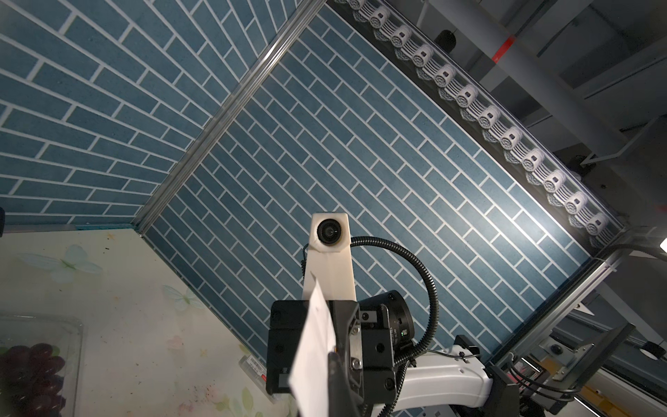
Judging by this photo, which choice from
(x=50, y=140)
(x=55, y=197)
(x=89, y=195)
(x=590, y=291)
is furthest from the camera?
(x=590, y=291)

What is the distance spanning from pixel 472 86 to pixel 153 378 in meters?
0.981

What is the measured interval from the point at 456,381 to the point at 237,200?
653 mm

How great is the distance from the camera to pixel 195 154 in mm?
695

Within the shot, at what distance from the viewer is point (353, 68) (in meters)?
0.687

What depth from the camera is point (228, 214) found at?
71.3cm

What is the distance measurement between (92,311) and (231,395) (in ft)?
1.024

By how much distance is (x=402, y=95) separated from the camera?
67.6 centimetres

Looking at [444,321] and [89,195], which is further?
[444,321]

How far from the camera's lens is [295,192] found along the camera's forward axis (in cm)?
69.9

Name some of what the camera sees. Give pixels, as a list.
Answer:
- purple-grape box [32, 365]

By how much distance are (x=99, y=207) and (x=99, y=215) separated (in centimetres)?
2.6

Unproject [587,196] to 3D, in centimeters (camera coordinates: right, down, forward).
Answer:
(70.1, -6.9, 62.5)

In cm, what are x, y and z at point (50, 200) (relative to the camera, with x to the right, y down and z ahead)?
(-56.5, -4.6, 47.8)

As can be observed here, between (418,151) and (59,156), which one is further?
(418,151)

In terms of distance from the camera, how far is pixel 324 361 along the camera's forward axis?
0.081 m

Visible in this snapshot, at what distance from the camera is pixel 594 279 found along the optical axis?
606mm

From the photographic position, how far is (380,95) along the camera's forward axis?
0.681 m
